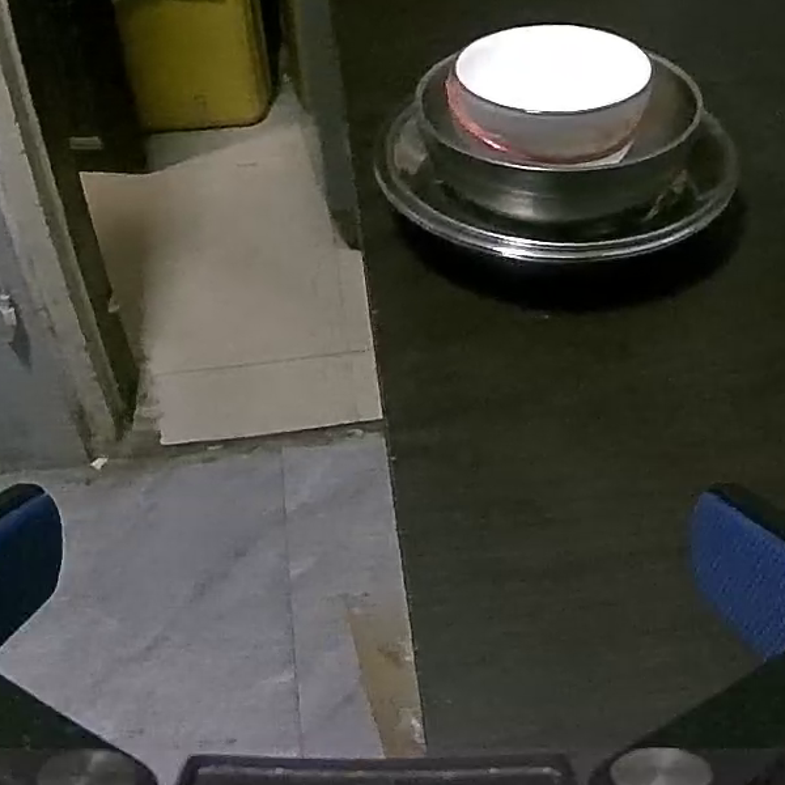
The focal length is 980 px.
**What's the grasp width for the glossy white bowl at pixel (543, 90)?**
about 85 mm

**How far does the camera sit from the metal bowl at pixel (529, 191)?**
about 385 mm

